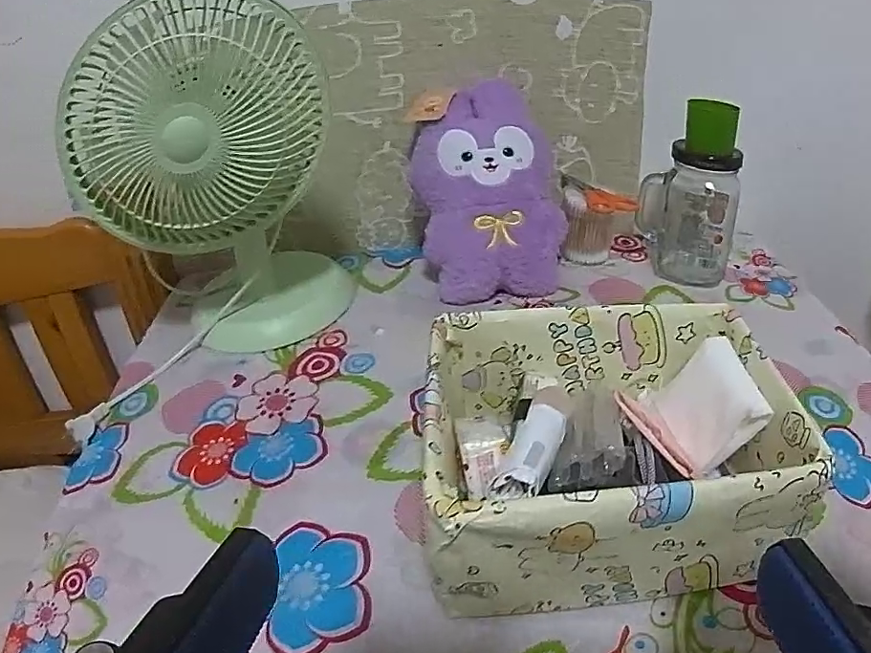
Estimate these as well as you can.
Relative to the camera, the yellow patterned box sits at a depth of 25 cm.
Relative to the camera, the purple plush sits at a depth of 52 cm.
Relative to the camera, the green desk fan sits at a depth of 33 cm.
